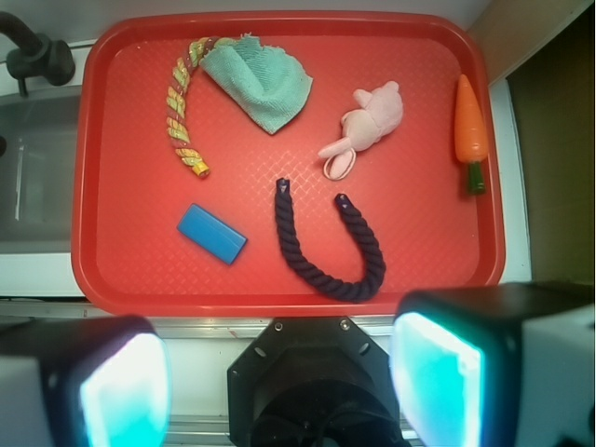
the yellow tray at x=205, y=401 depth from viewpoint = No yellow tray visible.
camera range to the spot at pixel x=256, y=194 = 0.29 m.
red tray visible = 1.
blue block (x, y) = x=212, y=232
